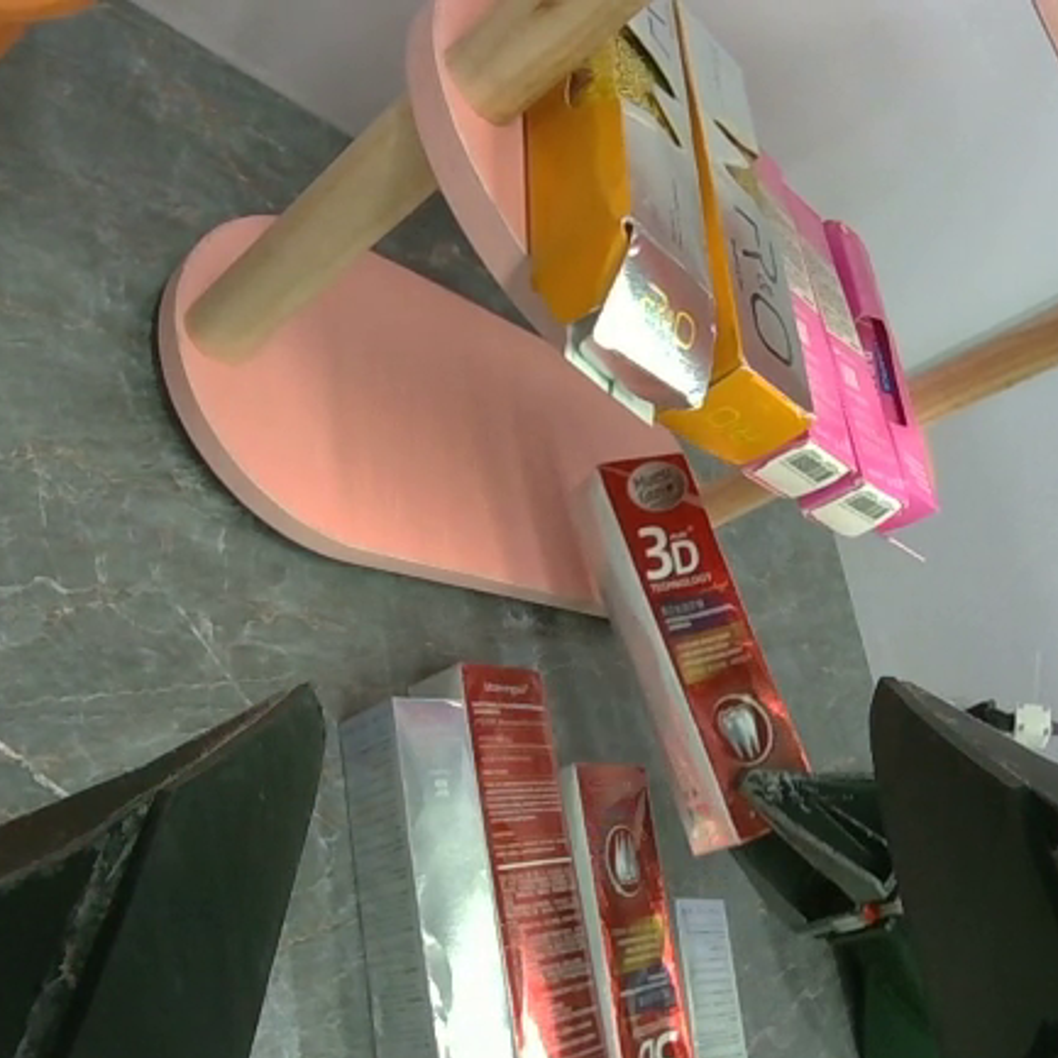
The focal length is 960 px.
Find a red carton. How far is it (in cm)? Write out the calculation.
Location: (648, 538)
Opposite edges: (626, 462), (760, 835)
Size in the image = sqrt((760 - 626)**2 + (835 - 462)**2) = 396 px
Real size ~ 19.7 cm
Distance from the camera = focal length * real size / size in the image = 960 * 19.7 / 396 = 47.8 cm
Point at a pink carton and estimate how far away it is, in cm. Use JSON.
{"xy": [919, 499], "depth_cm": 43.1}
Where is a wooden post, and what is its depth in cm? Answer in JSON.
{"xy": [524, 47], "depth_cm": 29.6}
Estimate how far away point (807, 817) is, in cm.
44.2
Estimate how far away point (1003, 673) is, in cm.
86.0
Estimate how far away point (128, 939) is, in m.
0.09
